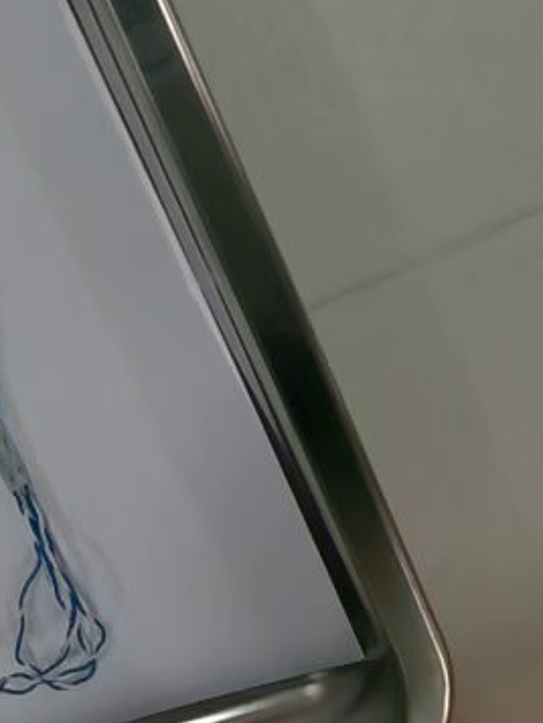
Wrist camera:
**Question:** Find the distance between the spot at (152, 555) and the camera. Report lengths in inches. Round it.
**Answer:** 8 inches

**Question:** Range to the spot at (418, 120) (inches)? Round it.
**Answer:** 8 inches

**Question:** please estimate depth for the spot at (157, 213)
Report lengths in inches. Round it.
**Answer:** 8 inches

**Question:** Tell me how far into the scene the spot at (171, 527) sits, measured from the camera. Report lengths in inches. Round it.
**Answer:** 8 inches

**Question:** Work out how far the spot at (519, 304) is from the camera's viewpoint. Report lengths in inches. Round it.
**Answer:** 8 inches

